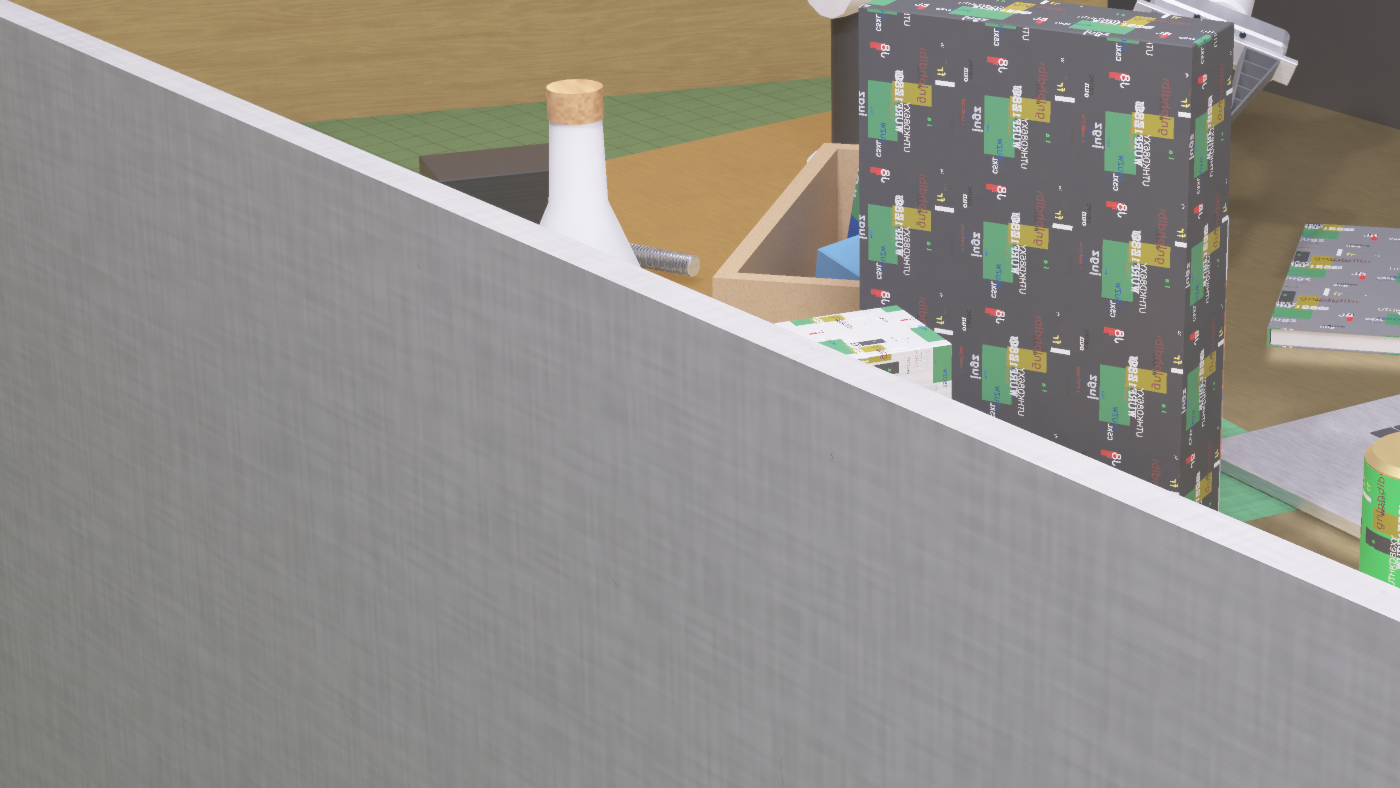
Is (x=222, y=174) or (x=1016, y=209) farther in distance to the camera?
(x=1016, y=209)

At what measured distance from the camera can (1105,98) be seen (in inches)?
74.03

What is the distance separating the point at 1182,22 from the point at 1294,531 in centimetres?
33.0

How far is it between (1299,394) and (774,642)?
0.892 metres

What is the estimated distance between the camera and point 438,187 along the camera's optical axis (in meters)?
1.621

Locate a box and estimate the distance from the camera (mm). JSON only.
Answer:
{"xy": [1057, 216], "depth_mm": 1918}

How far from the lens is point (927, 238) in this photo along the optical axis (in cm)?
196.5

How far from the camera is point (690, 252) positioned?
2.561 meters

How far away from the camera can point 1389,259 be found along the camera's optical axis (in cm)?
247.0

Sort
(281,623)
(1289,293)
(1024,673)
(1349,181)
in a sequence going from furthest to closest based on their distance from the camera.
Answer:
(1349,181)
(1289,293)
(281,623)
(1024,673)

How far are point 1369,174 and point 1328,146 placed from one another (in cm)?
8.1

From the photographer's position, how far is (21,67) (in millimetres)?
1939

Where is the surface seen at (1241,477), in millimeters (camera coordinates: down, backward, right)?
(51, -2109, 328)

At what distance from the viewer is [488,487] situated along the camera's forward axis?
63.47 inches

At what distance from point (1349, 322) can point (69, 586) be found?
0.875 meters

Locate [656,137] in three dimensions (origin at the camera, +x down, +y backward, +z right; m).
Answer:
(-0.401, -5.447, -0.068)

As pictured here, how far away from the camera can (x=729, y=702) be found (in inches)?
58.38

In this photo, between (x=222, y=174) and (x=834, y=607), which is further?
(x=222, y=174)
